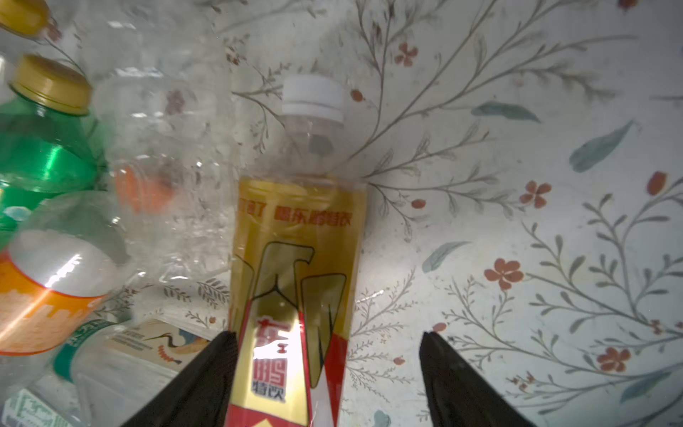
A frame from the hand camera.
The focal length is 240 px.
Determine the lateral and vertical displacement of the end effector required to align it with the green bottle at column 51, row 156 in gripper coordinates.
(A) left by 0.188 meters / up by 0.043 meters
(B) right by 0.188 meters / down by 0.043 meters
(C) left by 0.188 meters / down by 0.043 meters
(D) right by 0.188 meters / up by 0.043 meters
(A) left by 0.188 meters / up by 0.043 meters

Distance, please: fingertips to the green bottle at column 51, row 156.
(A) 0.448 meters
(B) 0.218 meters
(B) 0.218 meters

